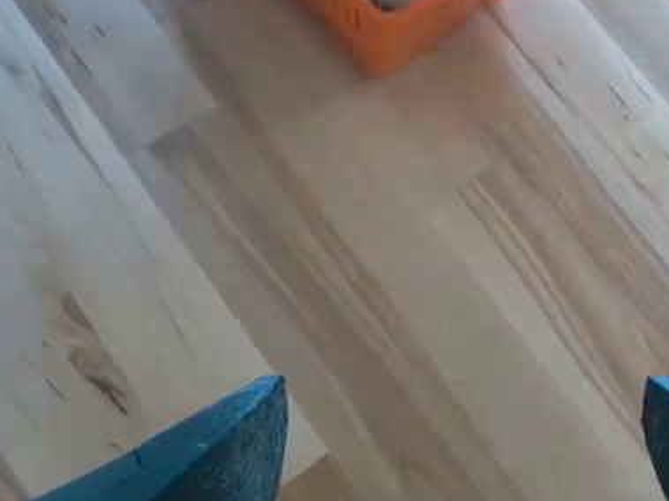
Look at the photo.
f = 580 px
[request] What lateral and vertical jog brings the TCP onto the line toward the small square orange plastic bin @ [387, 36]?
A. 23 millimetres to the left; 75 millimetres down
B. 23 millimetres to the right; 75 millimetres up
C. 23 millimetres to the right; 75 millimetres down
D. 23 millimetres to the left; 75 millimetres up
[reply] D
